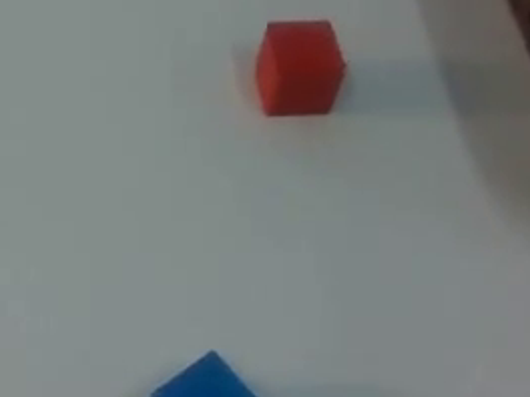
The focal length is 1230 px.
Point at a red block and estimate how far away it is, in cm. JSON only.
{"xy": [298, 65], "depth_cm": 50.6}
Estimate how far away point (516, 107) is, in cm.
54.0
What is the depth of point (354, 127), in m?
0.53
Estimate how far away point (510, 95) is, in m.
0.54
